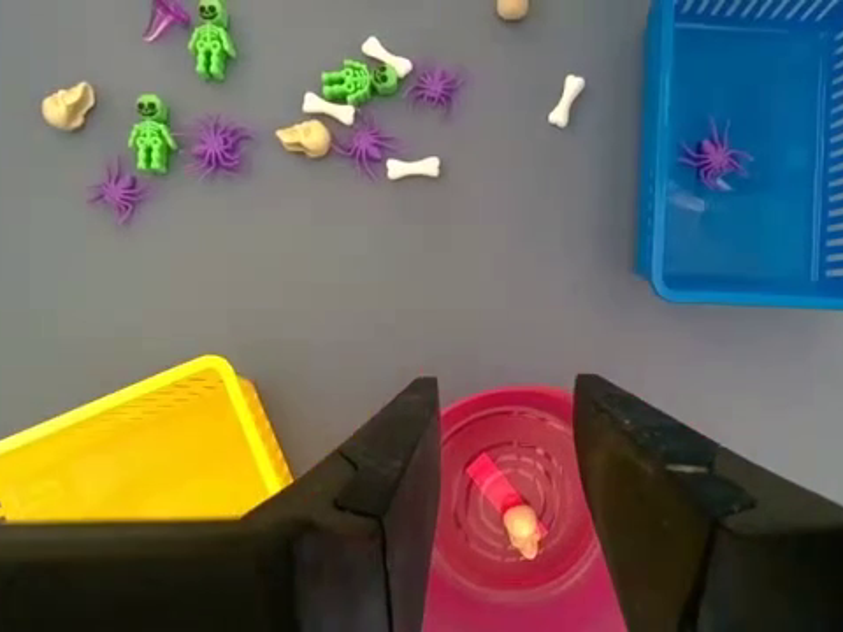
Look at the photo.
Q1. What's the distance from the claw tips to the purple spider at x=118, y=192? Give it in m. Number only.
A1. 0.240

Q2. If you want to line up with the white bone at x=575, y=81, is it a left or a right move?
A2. right

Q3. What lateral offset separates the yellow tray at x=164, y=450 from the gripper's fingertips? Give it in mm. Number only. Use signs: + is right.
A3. -143

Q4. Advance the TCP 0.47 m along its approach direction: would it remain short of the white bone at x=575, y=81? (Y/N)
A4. N.

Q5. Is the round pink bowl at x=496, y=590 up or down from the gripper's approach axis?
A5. down

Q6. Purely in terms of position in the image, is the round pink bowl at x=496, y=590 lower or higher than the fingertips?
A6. Lower.

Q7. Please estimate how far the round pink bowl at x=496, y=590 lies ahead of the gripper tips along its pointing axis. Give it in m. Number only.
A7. 0.106

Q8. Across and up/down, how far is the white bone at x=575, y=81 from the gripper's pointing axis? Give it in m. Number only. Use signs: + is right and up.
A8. [0.048, 0.063]

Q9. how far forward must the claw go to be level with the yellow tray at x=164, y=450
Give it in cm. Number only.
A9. 13.0

